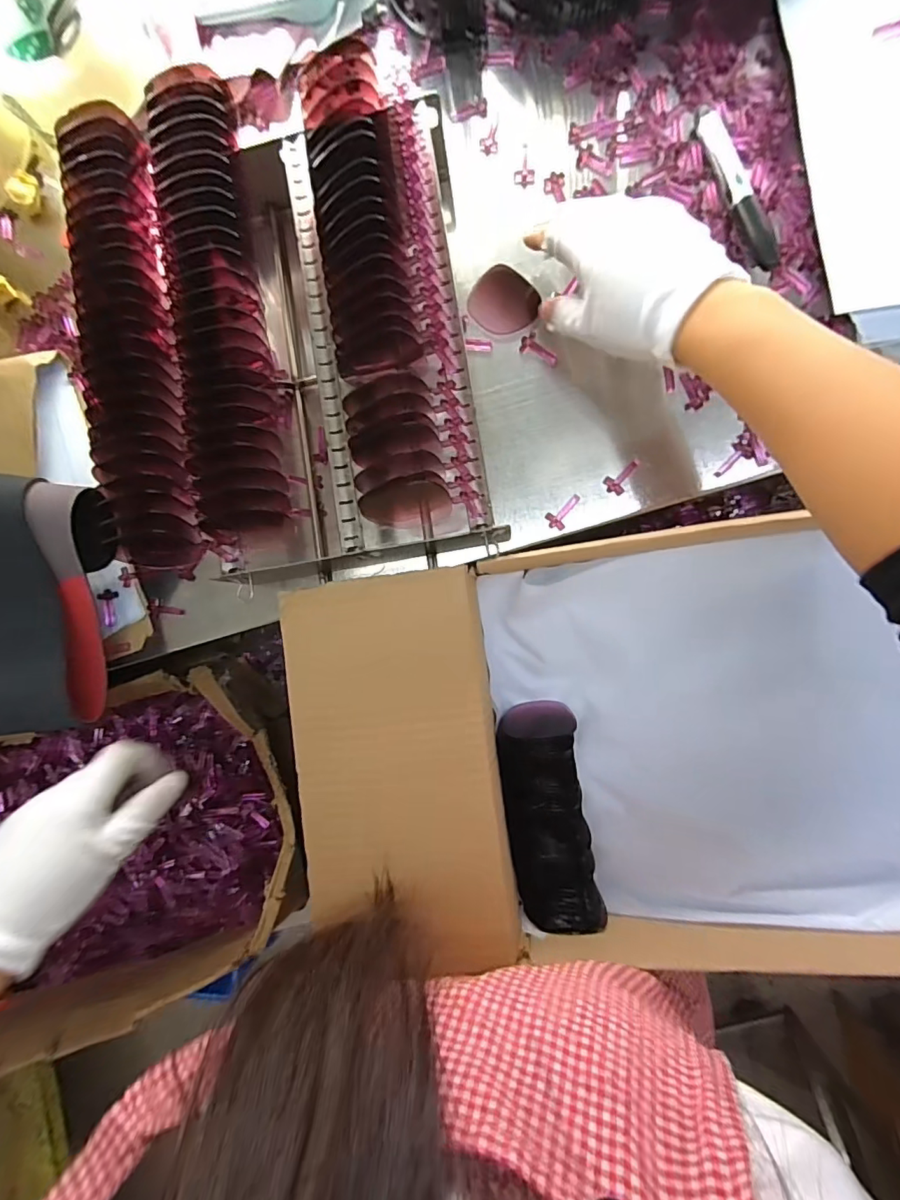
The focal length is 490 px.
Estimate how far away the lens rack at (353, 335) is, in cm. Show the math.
Edges: (206, 66), (290, 580)
Actual size ≈ 37.1 cm
Apparent size = √((290 − 206)² + (580 − 66)²) = 521 px
Depth = focal length × actual size ÷ apparent size = 490 × 37.1 ÷ 521 = 34.9 cm
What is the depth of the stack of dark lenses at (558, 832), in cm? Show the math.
Edges: (529, 702), (567, 935)
Actual size ≈ 18.0 cm
Apparent size = √((567 − 529)² + (935 − 702)²) = 236 px
Depth = focal length × actual size ÷ apparent size = 490 × 18.0 ÷ 236 = 37.4 cm
